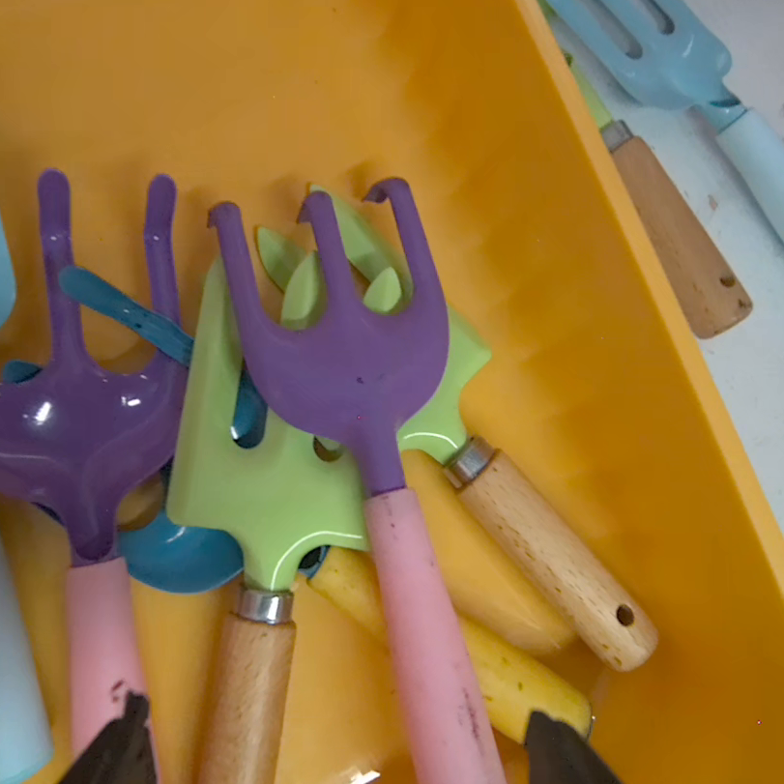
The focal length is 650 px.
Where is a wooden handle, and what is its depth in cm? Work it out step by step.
Position in the image: (236, 773)
Opposite edges: (198, 769), (274, 780)
Size in the image = sqrt((274 - 198)^2 + (780 - 769)^2) = 77 px
Physical size ≈ 2.3 cm
Distance = focal length * physical size / size in the image = 650 * 2.3 / 77 = 19.4 cm
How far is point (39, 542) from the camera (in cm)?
20.8
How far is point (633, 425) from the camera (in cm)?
20.8
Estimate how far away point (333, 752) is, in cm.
21.4
